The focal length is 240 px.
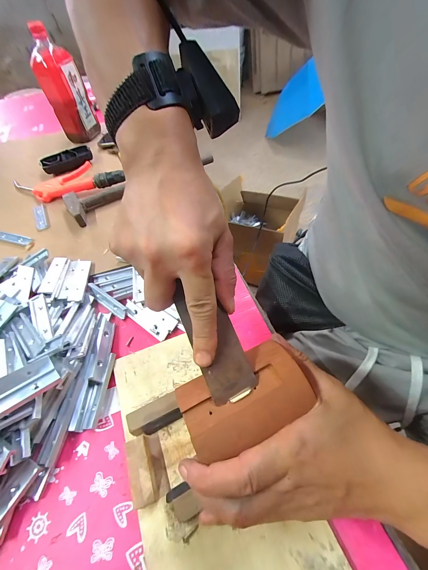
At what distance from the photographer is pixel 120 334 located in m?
0.325

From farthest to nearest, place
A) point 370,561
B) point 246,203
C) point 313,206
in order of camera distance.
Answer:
1. point 313,206
2. point 246,203
3. point 370,561

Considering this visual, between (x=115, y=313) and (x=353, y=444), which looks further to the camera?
(x=115, y=313)

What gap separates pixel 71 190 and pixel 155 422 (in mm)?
456

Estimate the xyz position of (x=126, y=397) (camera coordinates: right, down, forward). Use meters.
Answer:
(-0.097, 0.125, 0.270)

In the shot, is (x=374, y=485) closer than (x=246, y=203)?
Yes

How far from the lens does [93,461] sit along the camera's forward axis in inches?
9.55

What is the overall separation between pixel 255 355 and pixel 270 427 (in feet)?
0.183

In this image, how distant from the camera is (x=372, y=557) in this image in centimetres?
19.1

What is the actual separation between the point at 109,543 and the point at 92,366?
0.156 metres

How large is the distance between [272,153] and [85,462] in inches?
72.96

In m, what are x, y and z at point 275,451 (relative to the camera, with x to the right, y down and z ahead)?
(0.043, 0.116, 0.170)

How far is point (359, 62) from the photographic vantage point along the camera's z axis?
0.158 m

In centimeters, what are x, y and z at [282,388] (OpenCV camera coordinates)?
(5.6, 8.4, 19.7)

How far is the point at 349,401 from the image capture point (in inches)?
7.71

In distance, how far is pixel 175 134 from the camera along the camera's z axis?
0.185 m

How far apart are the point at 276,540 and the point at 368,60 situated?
355 millimetres

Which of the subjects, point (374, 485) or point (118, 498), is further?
point (118, 498)

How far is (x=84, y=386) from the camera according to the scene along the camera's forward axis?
271 millimetres

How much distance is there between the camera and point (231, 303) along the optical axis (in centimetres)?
20.9

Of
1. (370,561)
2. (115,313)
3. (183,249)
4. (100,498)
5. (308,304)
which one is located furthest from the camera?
(308,304)

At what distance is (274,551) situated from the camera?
0.194m

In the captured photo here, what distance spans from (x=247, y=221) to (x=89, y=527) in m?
1.124
